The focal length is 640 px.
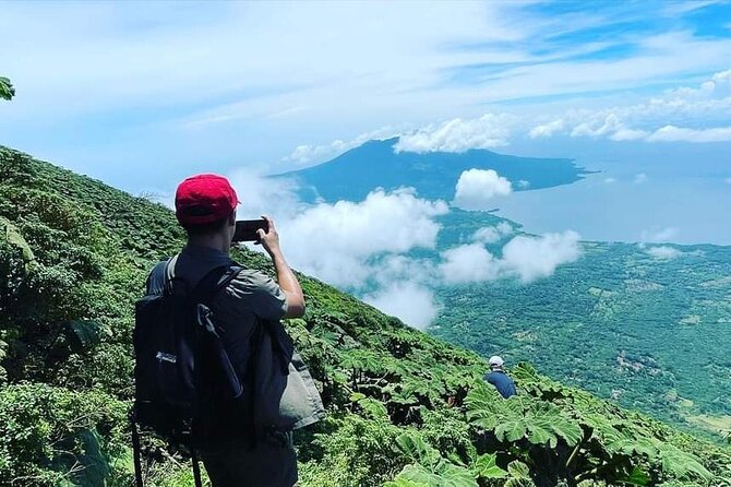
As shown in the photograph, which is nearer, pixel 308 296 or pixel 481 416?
pixel 481 416

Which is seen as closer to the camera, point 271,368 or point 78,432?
point 271,368

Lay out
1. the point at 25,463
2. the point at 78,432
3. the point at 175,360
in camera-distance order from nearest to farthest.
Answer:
the point at 175,360 → the point at 25,463 → the point at 78,432

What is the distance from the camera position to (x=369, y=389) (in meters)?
8.95

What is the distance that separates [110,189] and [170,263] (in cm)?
2655

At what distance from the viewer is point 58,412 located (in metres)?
4.37

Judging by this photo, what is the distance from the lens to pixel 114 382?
6.09m

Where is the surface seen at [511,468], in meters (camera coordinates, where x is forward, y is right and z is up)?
(5.81, 1.33, -2.06)

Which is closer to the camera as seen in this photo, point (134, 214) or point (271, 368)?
point (271, 368)

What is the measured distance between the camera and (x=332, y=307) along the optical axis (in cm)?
1773

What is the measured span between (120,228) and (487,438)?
15139mm

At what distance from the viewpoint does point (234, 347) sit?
2.73m

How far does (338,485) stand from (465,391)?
379cm

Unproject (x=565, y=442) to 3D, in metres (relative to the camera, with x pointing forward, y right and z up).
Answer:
(6.06, 1.90, -1.89)

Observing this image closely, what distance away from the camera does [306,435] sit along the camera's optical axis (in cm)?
712

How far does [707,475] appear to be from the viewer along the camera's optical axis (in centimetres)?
593

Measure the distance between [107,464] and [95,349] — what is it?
156cm

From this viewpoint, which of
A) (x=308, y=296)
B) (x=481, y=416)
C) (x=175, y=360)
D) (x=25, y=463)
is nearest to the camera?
(x=175, y=360)

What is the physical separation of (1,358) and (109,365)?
111 cm

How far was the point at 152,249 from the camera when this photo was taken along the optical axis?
16469 mm

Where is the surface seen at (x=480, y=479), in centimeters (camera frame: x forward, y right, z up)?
(573, 104, -213)

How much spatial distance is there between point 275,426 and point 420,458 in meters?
2.86

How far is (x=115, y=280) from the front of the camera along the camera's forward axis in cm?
823
